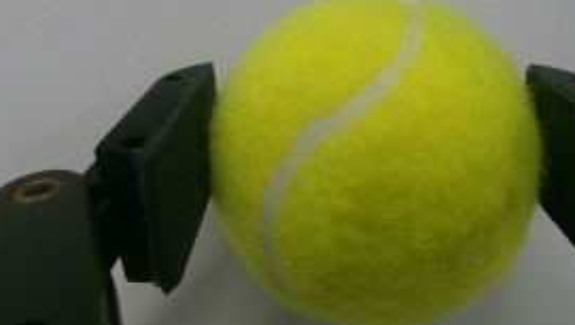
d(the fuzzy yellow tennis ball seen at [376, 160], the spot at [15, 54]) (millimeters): 115
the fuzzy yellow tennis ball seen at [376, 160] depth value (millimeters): 73
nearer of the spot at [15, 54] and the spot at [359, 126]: spot at [359, 126]
